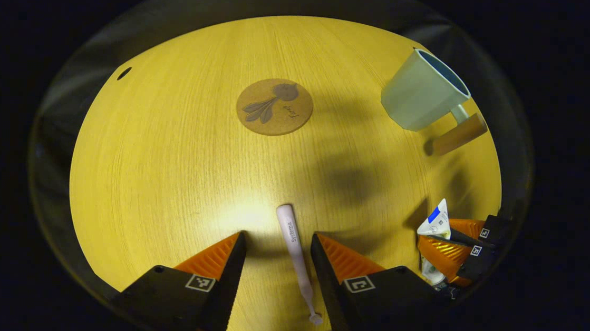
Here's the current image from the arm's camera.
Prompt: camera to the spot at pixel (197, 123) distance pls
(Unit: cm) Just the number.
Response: 16.0

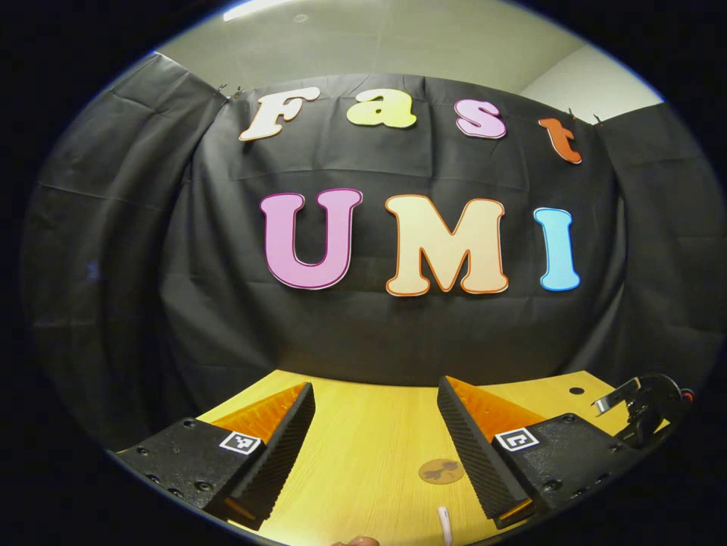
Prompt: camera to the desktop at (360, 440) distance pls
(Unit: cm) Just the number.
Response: 40.6

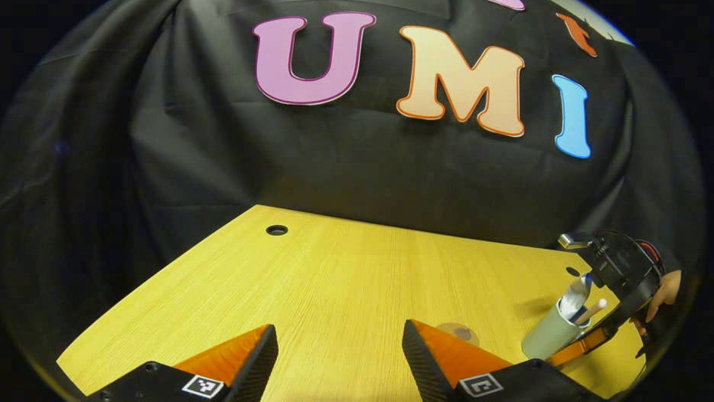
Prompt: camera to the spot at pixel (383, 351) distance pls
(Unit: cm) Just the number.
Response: 26.2

